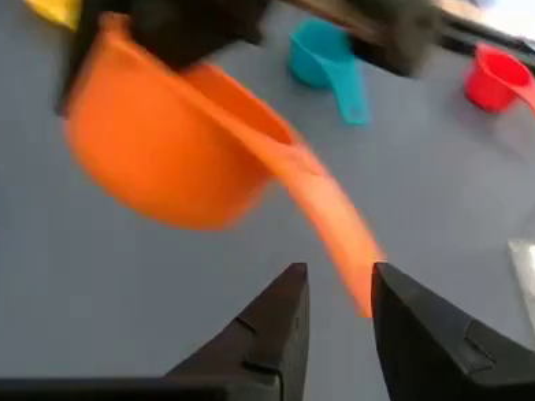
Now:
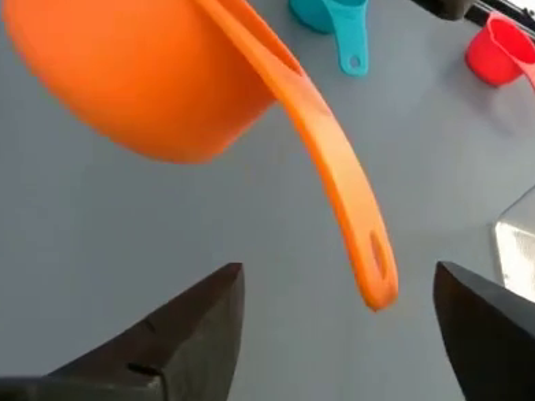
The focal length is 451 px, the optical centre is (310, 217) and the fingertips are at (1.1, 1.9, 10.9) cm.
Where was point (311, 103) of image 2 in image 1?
[305, 170]
